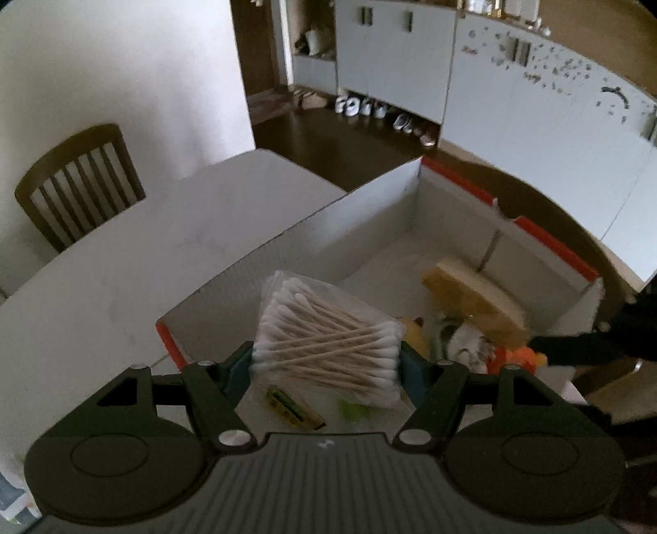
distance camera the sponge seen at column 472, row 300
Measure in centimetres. 23.4 centimetres.
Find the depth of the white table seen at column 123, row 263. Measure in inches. 14.1 inches.
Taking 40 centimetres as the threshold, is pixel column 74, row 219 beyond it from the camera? Yes.
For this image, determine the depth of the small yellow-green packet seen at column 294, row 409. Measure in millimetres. 228 millimetres.
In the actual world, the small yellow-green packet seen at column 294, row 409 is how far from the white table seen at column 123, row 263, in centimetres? 30.9 centimetres.
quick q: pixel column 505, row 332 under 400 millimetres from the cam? Yes.
